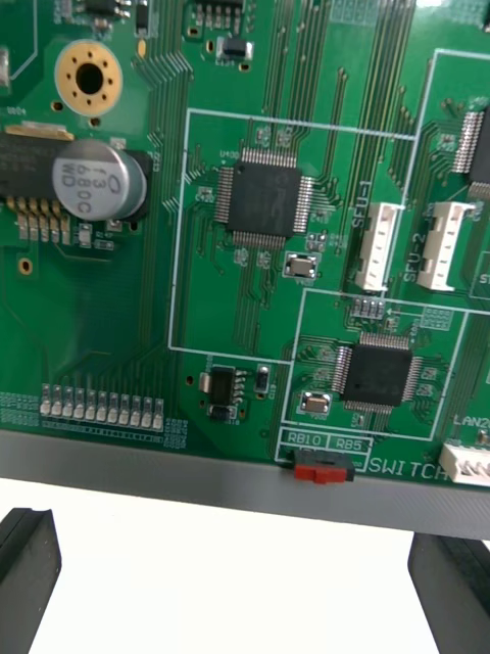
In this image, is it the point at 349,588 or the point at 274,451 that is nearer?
the point at 274,451

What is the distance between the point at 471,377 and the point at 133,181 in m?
0.061

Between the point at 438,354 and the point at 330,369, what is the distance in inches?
0.69

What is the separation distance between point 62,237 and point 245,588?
0.272 m

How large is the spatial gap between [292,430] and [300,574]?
0.768ft

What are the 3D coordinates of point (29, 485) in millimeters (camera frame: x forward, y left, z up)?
(252, 133, -100)

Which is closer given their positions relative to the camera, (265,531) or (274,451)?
(274,451)

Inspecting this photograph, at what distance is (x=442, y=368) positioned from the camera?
0.066 metres

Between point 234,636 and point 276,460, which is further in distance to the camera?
point 234,636

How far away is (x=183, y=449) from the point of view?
0.237 feet

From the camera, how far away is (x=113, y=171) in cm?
5.0

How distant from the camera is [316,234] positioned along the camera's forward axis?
6.1 centimetres

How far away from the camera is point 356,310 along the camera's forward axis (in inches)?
2.51

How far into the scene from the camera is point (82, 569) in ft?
0.870

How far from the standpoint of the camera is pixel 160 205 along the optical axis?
0.199 feet

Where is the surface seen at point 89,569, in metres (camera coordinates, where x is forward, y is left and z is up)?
(0.265, 0.100, -0.161)

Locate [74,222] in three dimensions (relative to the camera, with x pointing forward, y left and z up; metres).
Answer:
(0.062, 0.026, 0.016)

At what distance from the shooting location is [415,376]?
0.066 m

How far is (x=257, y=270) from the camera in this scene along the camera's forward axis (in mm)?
63

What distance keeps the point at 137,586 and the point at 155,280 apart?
277 mm
